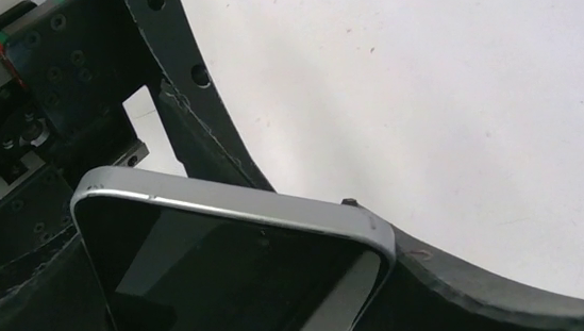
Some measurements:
1. What's the depth of the point at (118, 103) in this frame? A rough figure will do.
175 mm.
2. What's the depth of the point at (385, 244) in this frame? A rough figure will do.
106 mm.
3. What's the depth of the point at (38, 313) in this frame? A rough figure will do.
81 mm.
4. What's the depth of the point at (292, 144) in this frame? A rough figure will do.
425 mm.
5. What's the depth of the point at (351, 58) in this frame? A rough figure will do.
468 mm.
6. What's the depth of the point at (528, 122) in this frame? A rough figure will do.
415 mm.
7. Roughly how far is the point at (351, 58) from the point at (38, 313) in the actual scene? A rough figure will do.
424 mm.
